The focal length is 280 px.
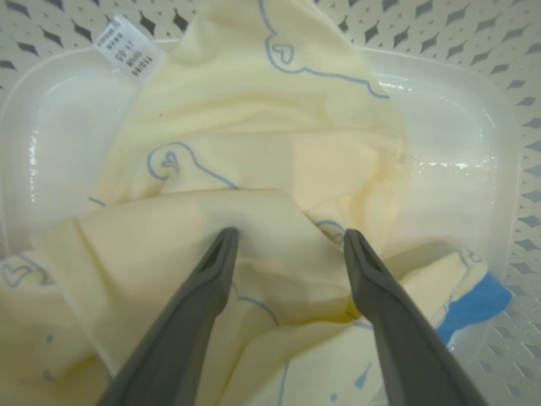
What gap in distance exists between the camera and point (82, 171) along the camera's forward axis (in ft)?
0.457

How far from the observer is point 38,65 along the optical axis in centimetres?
11.9

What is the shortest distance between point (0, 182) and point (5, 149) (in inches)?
0.68

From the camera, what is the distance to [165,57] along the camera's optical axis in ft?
0.377

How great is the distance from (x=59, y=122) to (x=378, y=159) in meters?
0.150

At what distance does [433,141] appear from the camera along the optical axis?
129mm

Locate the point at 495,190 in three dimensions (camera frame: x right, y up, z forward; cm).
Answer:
(11.2, 0.6, 12.7)

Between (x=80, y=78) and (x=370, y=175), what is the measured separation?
136 millimetres

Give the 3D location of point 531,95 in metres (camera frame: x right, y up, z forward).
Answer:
(0.100, 0.041, 0.094)

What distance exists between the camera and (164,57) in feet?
0.378

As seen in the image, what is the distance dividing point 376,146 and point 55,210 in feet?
0.531

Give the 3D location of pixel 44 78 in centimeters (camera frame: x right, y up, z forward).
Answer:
(-9.9, 5.5, 12.4)

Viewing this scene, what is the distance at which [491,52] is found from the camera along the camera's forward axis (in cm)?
9.0

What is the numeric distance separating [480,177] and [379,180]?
53 millimetres

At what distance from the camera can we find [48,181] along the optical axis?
0.142m

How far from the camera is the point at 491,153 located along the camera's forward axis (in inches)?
4.81

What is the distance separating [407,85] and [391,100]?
10mm

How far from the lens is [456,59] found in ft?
0.332
